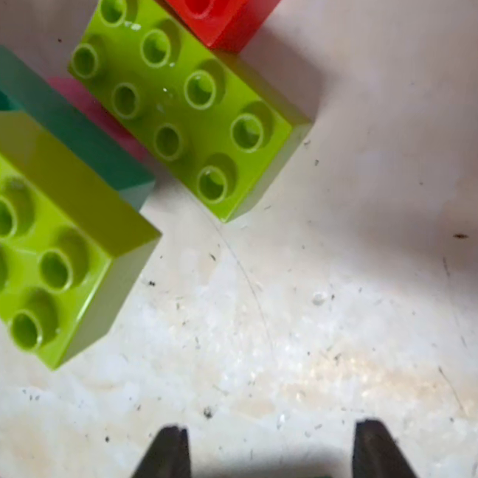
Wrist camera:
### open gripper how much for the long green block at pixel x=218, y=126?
The long green block at pixel x=218, y=126 measures 0.031 meters across.

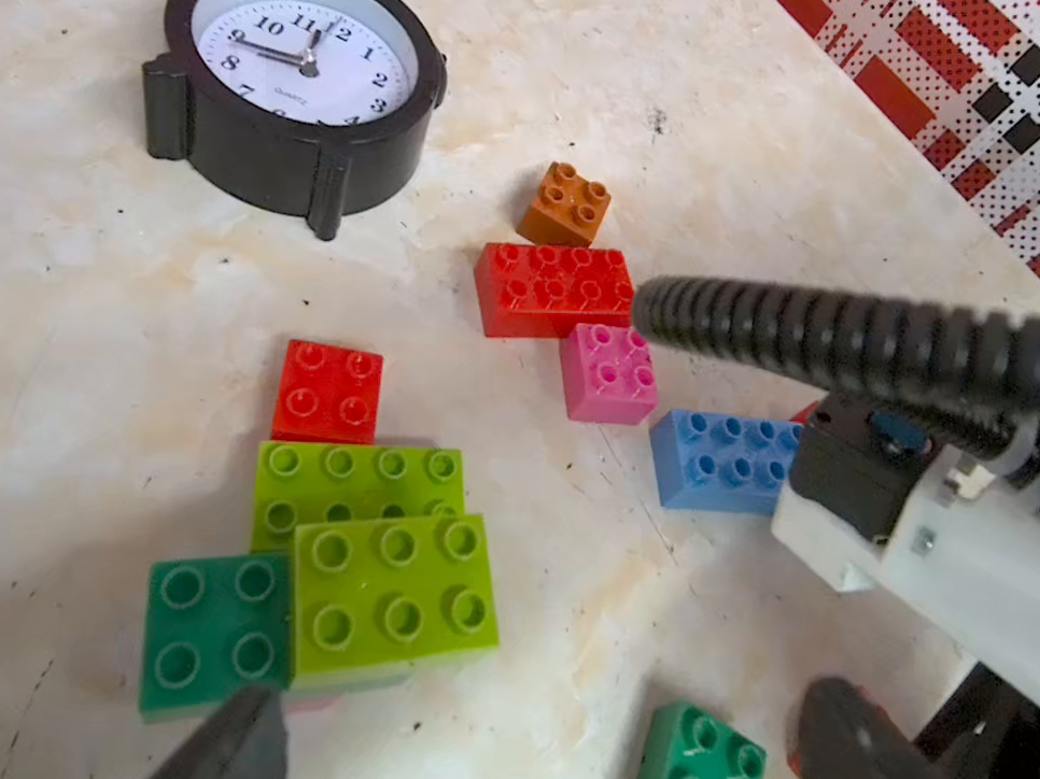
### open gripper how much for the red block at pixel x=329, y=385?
The red block at pixel x=329, y=385 measures 0.031 meters across.

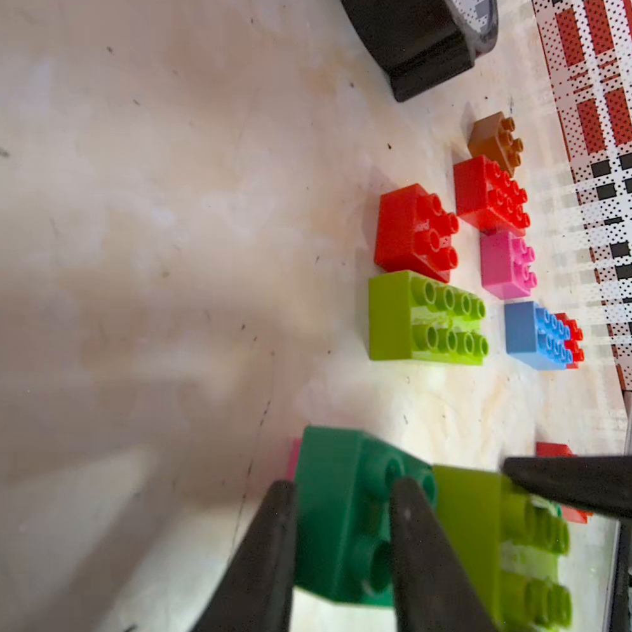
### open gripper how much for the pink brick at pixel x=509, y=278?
The pink brick at pixel x=509, y=278 measures 0.030 meters across.

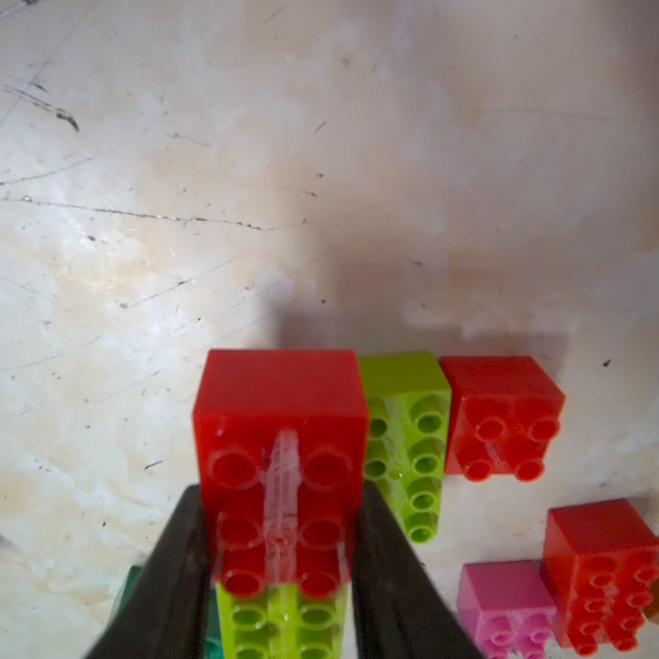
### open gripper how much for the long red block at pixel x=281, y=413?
The long red block at pixel x=281, y=413 measures 0.030 meters across.

